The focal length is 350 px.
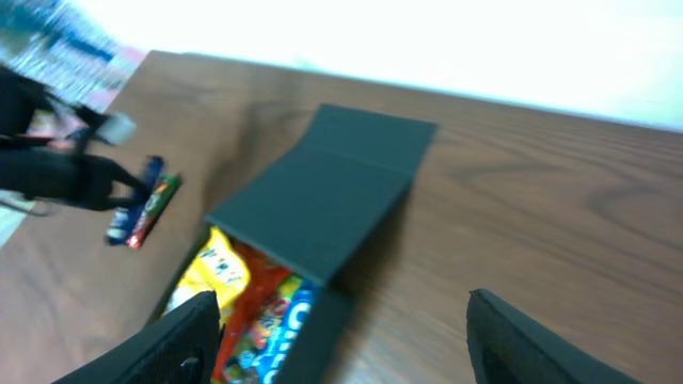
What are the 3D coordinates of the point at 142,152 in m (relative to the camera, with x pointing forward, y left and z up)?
(0.735, 0.418, 0.082)

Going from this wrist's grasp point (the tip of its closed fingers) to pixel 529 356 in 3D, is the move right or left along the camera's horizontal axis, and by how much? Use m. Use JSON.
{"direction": "right", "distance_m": 0.036}

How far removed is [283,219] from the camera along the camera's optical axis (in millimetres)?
413

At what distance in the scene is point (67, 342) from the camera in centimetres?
58.1

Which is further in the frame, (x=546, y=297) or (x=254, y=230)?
(x=254, y=230)

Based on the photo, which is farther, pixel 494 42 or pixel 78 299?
pixel 78 299

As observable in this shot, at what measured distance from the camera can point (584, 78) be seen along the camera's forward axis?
1.161ft

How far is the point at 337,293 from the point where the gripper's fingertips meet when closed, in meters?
0.277

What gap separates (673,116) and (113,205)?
63.5cm

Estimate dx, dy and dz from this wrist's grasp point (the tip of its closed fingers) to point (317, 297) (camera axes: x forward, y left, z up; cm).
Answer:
(24.1, 2.0, -6.9)

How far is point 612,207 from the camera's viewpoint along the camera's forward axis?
326 millimetres

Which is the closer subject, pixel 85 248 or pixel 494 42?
pixel 494 42

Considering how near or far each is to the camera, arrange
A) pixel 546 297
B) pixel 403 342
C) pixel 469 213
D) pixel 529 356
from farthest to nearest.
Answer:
pixel 469 213 → pixel 403 342 → pixel 546 297 → pixel 529 356

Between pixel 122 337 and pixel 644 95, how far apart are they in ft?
2.416

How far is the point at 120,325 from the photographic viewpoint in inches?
21.39

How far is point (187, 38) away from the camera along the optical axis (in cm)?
80.1

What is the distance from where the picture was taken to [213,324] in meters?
0.093

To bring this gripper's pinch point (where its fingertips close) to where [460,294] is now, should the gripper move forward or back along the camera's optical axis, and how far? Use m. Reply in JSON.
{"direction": "forward", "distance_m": 0.257}

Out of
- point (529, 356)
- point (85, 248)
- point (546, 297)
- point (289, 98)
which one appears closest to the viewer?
point (529, 356)

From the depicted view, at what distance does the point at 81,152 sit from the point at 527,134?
53.2cm

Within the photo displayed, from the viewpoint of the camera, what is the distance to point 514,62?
384mm

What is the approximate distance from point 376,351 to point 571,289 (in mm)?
197

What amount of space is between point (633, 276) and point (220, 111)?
2.144 ft

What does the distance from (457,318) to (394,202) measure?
0.141 meters

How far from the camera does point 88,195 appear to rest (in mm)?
411

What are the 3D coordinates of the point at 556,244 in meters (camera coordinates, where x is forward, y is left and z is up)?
(0.333, -0.211, -0.053)

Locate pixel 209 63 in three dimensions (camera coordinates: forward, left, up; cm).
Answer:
(77.1, 28.8, 28.4)
